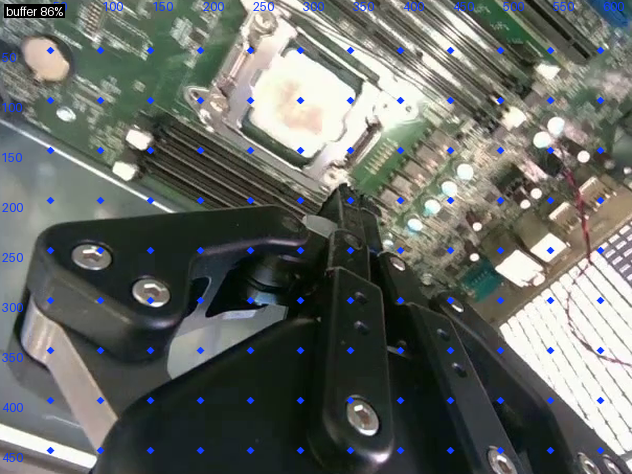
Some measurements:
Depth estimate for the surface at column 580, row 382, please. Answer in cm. 18.7 cm
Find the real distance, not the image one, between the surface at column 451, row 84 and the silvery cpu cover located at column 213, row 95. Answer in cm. 11.8 cm
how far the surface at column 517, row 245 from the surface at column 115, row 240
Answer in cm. 21.4 cm
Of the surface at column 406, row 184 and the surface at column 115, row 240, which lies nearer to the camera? The surface at column 115, row 240
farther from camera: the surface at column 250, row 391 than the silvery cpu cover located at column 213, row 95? No
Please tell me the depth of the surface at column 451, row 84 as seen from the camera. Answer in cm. 20.3 cm
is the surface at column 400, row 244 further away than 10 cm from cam Yes
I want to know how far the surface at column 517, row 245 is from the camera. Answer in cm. 22.9 cm
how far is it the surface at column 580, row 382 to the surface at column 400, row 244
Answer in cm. 11.5 cm
